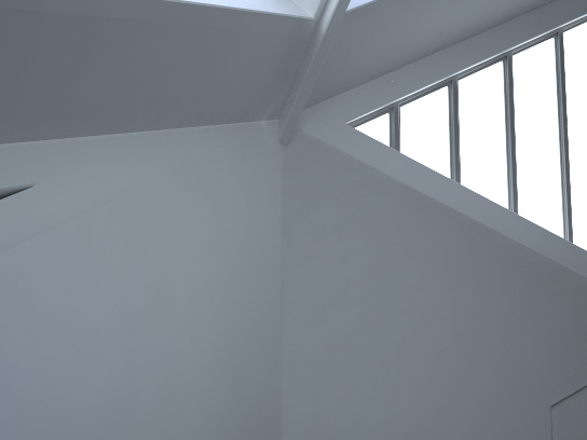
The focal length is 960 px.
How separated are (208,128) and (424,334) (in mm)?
5403

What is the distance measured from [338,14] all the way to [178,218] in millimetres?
3898

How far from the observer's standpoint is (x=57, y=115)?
10667 mm

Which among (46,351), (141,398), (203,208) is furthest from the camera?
(203,208)

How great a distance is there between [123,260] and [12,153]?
201 cm

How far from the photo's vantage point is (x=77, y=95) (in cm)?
1070

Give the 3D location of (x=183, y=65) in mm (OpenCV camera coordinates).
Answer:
(-1377, -1947, 12135)

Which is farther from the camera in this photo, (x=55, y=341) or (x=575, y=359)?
(x=575, y=359)

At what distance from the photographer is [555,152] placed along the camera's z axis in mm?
18985

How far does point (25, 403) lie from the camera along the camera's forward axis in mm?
9819

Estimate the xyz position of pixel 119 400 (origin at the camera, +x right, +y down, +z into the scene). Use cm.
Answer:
(-205, 213, 1128)

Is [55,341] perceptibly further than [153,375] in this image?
No

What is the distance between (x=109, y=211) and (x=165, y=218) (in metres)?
1.23

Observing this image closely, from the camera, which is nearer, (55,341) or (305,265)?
(55,341)

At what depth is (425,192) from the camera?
16.9 meters

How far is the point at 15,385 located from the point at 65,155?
9.01ft

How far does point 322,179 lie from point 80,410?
684 centimetres

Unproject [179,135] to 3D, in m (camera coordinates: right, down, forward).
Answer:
(-1.56, -1.16, 13.22)

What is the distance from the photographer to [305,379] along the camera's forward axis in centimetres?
1542

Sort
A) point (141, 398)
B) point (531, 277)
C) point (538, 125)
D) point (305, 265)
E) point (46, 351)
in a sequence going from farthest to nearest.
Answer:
point (538, 125)
point (531, 277)
point (305, 265)
point (141, 398)
point (46, 351)

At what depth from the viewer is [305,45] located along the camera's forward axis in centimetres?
1474

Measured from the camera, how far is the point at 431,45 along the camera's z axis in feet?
56.5

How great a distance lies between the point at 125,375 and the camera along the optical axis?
11.4m
